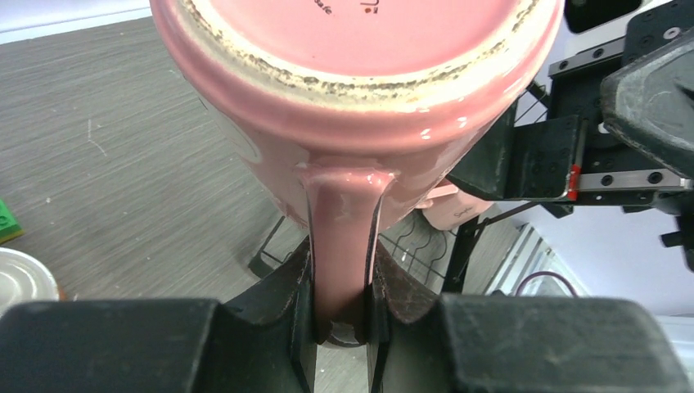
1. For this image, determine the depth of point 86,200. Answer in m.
About 0.410 metres from the camera.
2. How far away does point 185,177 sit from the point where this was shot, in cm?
Roughly 47.5 centimetres.
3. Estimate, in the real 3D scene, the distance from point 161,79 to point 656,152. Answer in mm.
About 570 millimetres.
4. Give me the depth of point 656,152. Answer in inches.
Roughly 4.5 inches.
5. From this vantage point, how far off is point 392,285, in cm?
Roughly 8.9 centimetres from the viewpoint.
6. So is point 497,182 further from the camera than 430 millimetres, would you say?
no
